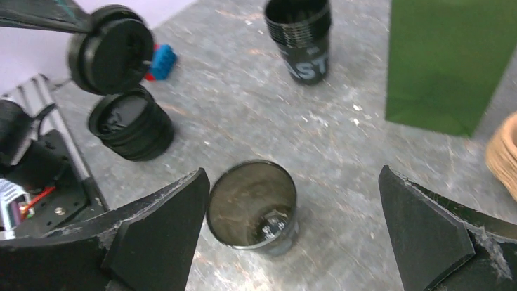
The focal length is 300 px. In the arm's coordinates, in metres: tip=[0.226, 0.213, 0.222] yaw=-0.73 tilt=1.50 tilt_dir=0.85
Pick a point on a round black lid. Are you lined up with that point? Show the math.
Round black lid: pixel (112, 57)
Spot straight below the gripper: (331, 270)
Offset right in the image: about -0.170 m
Offset up in the image: about 0.145 m
Image right, in the arm's axes = (cos(yaw), sin(yaw)) = (cos(-0.73), sin(-0.73)) = (0.745, -0.667)
Image up, in the arm's axes = (-sin(yaw), cos(yaw)) = (0.667, 0.745)
Move = offset right * image right + offset up * image up = -0.170 * (0.745, -0.667) + 0.145 * (0.667, 0.745) = (-0.030, 0.221) m
New position = tip + move = (0.226, 0.213) + (-0.030, 0.221) = (0.196, 0.434) m
Distance to move = sqrt((-0.030)^2 + 0.221^2) = 0.223 m
Lined up (within 0.02 m)? 0.223 >= 0.02, so no
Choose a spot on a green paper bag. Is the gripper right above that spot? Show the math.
Green paper bag: pixel (456, 42)
Spot straight below the gripper: (331, 270)
Offset right in the image: about 0.138 m
Offset up in the image: about 0.160 m
Image right, in the arm's axes = (cos(yaw), sin(yaw)) = (cos(-0.73), sin(-0.73)) = (0.745, -0.667)
Image up, in the arm's axes = (-sin(yaw), cos(yaw)) = (0.667, 0.745)
Move = offset right * image right + offset up * image up = 0.138 * (0.745, -0.667) + 0.160 * (0.667, 0.745) = (0.210, 0.027) m
New position = tip + move = (0.226, 0.213) + (0.210, 0.027) = (0.436, 0.240) m
Distance to move = sqrt(0.210^2 + 0.027^2) = 0.212 m
Lined up (within 0.02 m)? 0.212 >= 0.02, so no
